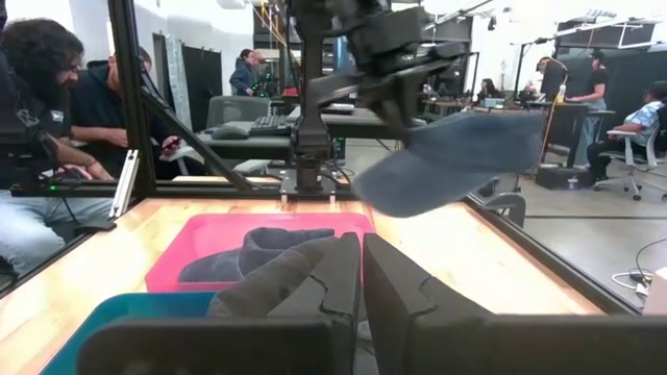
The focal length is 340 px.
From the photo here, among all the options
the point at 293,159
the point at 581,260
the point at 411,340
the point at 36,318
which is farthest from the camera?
the point at 581,260

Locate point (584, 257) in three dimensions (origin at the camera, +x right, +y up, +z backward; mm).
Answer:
(1734, -467, -2306)

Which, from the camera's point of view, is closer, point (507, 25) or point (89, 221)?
point (89, 221)

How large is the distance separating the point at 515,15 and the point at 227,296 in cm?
551.3

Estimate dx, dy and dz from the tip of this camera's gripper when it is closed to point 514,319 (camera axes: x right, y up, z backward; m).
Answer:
(0.009, 0.004, 0.073)

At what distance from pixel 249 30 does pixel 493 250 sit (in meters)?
4.835

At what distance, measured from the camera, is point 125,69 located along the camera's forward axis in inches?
26.09

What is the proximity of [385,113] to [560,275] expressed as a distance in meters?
0.352

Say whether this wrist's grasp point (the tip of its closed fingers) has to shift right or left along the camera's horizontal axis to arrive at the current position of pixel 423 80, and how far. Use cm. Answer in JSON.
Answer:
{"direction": "right", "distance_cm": 9.6}

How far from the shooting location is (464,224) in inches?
26.09

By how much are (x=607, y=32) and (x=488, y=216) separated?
5240 mm

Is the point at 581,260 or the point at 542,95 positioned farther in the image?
the point at 542,95

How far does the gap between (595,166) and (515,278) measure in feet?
13.470

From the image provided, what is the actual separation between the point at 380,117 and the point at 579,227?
314.1cm

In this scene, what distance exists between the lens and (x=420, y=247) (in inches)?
22.21

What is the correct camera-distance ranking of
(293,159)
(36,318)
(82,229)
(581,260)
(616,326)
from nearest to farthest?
(616,326), (36,318), (82,229), (293,159), (581,260)

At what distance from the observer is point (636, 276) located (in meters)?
2.079

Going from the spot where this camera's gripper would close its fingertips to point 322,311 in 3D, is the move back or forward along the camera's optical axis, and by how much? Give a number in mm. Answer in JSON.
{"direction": "back", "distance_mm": 50}

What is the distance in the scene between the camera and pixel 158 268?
0.367 meters

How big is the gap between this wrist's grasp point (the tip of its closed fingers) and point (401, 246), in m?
0.473

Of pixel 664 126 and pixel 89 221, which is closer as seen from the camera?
pixel 89 221

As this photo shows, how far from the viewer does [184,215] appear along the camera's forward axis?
0.669 metres

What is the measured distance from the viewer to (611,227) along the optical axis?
280.3cm

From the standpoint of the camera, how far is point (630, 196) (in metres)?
3.597

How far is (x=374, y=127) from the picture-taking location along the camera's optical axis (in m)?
1.097

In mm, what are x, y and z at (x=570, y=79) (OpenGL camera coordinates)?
(2691, 1244, -3781)

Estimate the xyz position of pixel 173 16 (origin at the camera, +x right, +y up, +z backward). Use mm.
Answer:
(-2014, 2208, -4264)
